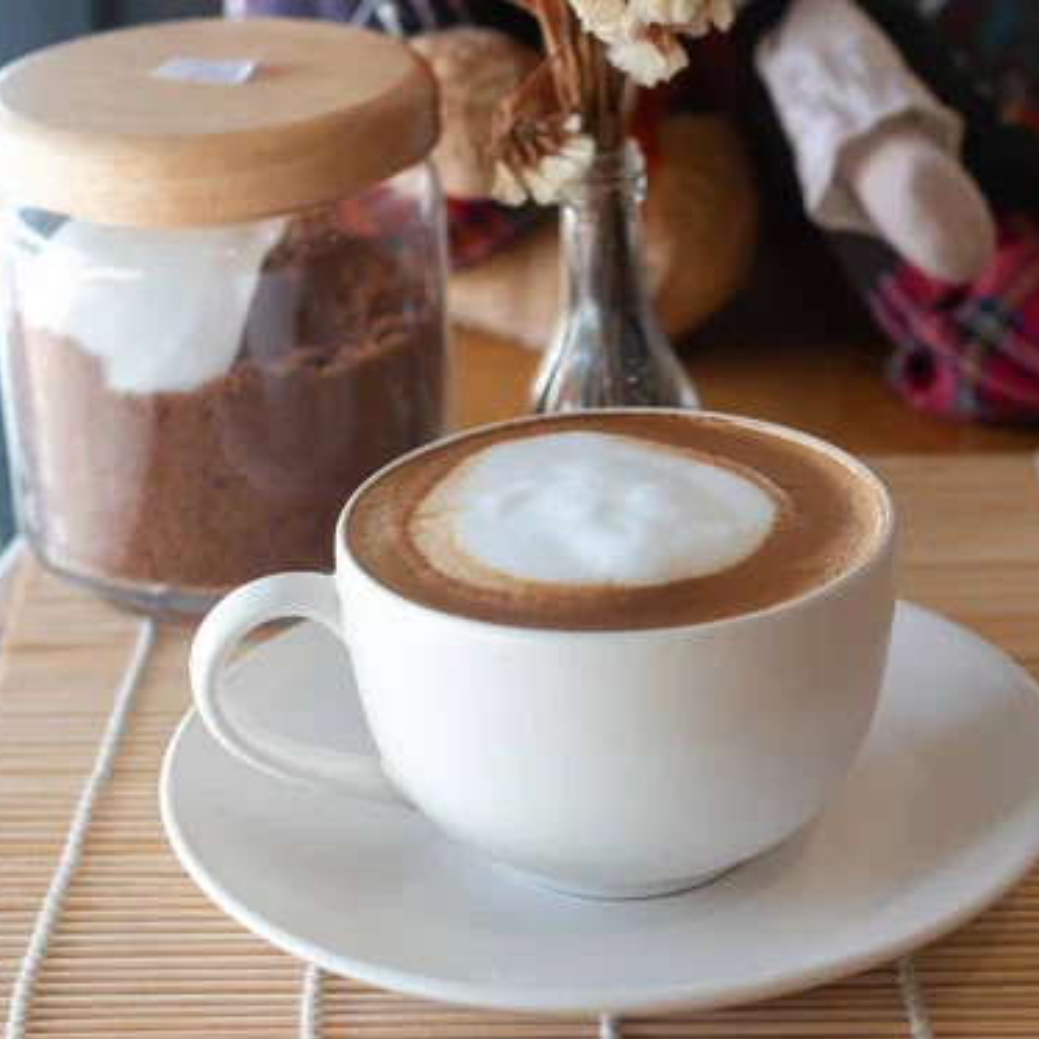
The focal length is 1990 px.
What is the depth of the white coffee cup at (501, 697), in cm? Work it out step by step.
Edges: (190, 648), (892, 648)
Actual span ≈ 16.7 cm
Apparent span = 892 - 190 = 702 px
Distance = focal length * actual span / apparent span = 1990 * 16.7 / 702 = 47.3 cm
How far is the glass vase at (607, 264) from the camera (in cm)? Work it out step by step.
Edges: (604, 150), (614, 408)
Actual span ≈ 9.8 cm
Apparent span = sqrt((614 - 604)^2 + (408 - 150)^2) = 258 px
Distance = focal length * actual span / apparent span = 1990 * 9.8 / 258 = 75.6 cm
